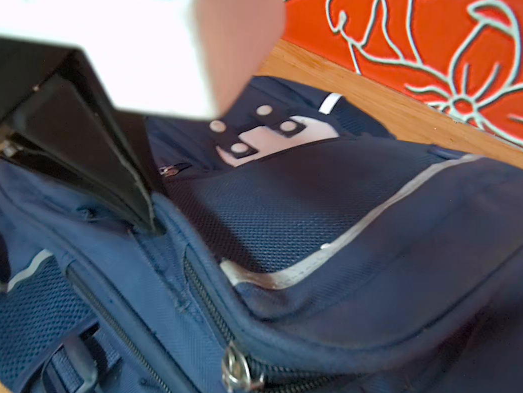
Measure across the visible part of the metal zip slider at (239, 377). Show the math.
Real span ~ 1.2 cm
Endpoints: (222, 360), (253, 390)
Apparent span = sqrt((253 - 222)**2 + (390 - 360)**2) = 43 px
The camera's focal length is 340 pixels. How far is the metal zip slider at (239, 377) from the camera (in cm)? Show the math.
Depth = focal length * real span / apparent span = 340 * 1.2 / 43 = 9.5 cm
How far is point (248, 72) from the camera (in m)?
0.06
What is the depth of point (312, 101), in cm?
38.2
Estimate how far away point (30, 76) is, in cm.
9.8
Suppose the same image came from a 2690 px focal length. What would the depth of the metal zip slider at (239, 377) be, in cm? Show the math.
Depth = focal length * real span / apparent span = 2690 * 1.2 / 43 = 75.1 cm
